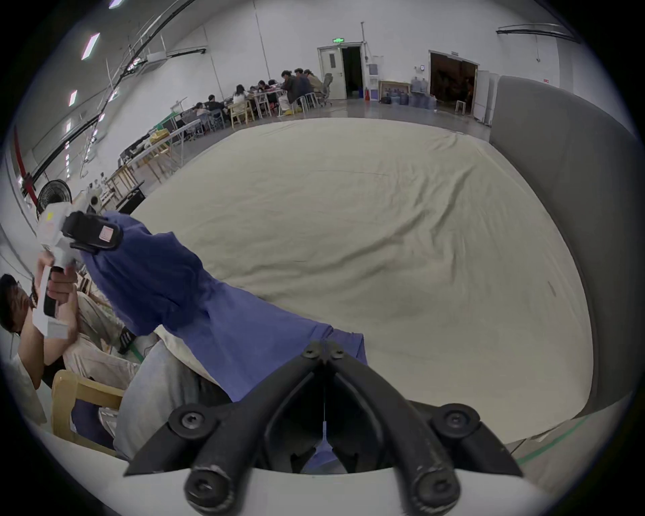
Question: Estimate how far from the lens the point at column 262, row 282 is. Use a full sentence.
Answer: Relative to the camera, the point at column 262, row 282 sits at a depth of 33.9 cm.

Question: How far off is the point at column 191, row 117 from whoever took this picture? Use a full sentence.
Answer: The camera sees the point at column 191, row 117 at a depth of 416.0 cm.

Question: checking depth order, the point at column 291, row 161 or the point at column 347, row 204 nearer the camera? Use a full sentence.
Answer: Looking at the point at column 291, row 161 and the point at column 347, row 204, the camera sits closer to the point at column 347, row 204.

